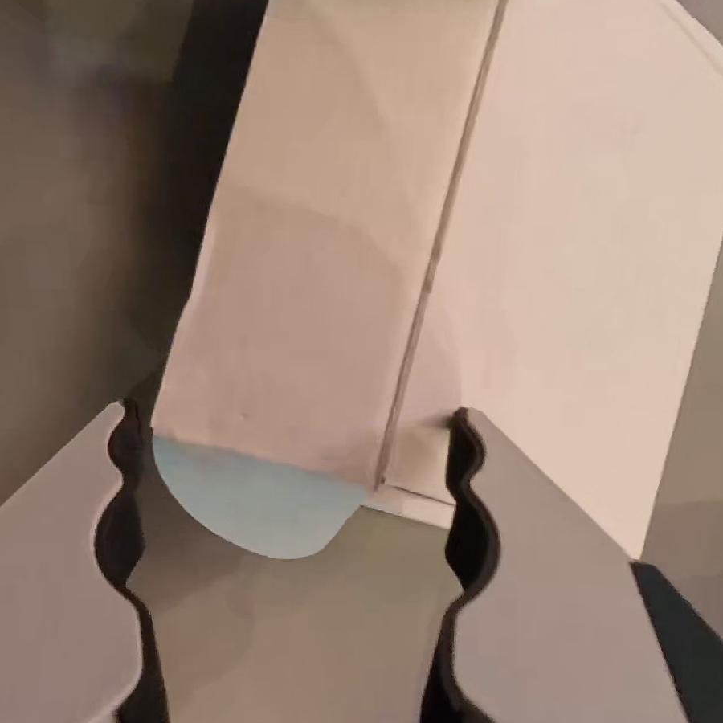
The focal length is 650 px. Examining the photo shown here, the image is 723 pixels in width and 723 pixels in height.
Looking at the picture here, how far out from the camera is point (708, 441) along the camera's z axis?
31.4cm

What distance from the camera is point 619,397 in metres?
0.190

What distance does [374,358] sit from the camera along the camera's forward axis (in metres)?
0.146

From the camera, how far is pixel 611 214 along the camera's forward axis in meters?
0.189

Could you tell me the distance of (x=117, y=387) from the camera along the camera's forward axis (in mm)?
168

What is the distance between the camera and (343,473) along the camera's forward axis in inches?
5.55

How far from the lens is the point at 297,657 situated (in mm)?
190

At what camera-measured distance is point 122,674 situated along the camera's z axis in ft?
0.214

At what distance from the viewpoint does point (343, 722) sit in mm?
198
